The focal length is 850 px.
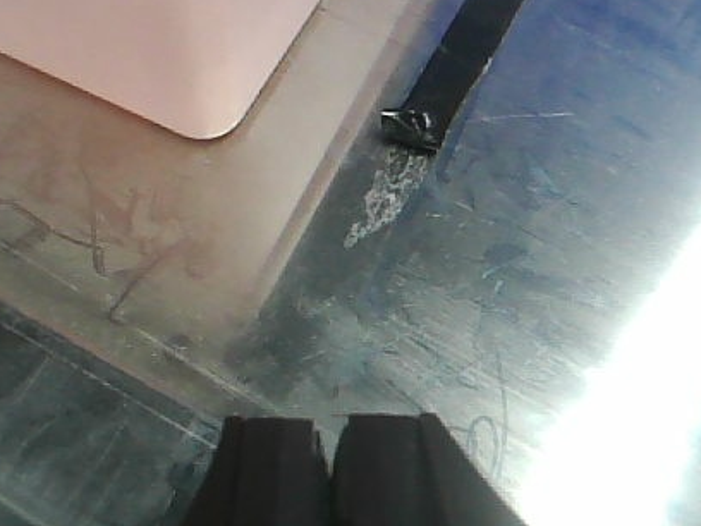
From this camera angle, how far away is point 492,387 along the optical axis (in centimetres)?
21.5

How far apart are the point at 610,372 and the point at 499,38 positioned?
11.2cm

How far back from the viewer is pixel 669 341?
0.732 ft

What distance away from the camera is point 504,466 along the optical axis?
0.205m

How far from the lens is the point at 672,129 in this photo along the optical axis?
25.5 cm

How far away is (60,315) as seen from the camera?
0.707 feet

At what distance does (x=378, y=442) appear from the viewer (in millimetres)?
101

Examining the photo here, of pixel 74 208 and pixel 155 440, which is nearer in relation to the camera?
pixel 155 440

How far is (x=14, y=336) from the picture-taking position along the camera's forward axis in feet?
0.693

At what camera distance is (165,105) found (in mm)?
233

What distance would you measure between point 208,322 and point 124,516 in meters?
0.051

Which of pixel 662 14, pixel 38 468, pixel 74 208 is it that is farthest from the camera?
pixel 662 14

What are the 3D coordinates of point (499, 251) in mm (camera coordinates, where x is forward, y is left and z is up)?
(234, -40, 3)

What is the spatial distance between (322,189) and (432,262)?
0.123 ft

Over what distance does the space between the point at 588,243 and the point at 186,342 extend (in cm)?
11.1

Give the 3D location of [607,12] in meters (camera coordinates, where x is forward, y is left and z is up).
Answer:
(0.276, -0.082, 0.080)

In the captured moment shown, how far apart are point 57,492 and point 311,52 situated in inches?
5.81

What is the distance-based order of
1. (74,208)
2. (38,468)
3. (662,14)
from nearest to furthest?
(38,468) < (74,208) < (662,14)

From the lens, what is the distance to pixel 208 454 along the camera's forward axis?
0.662 feet

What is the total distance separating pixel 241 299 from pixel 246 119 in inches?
2.33

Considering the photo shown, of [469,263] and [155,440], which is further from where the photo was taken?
[469,263]

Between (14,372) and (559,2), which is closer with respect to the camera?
(14,372)

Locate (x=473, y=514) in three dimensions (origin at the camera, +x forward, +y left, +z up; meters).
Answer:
(0.088, -0.012, -0.026)
